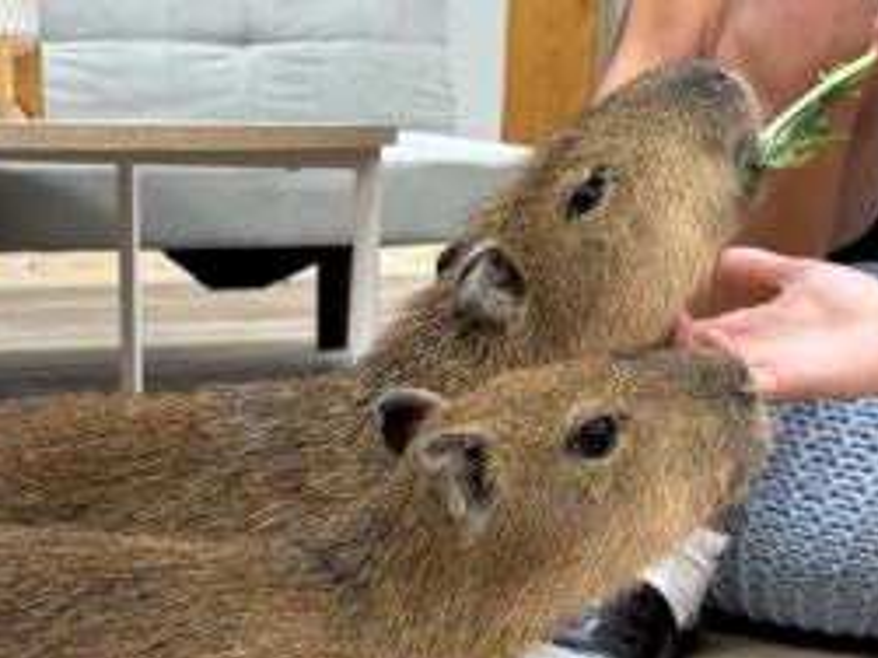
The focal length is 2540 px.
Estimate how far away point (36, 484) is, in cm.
182.9
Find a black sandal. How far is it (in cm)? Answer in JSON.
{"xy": [624, 645], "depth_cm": 221.2}
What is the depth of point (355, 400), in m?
1.849
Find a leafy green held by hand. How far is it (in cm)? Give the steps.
Pixel: (813, 117)
Endpoints: (764, 166), (872, 54)
Size in pixels = √((872 − 764)² + (166 − 54)²) = 156 px
Actual size ≈ 11.5 cm
Depth = focal length × actual size / size in pixels = 2540 × 11.5 / 156 = 187.2 cm
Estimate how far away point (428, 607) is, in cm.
164.4
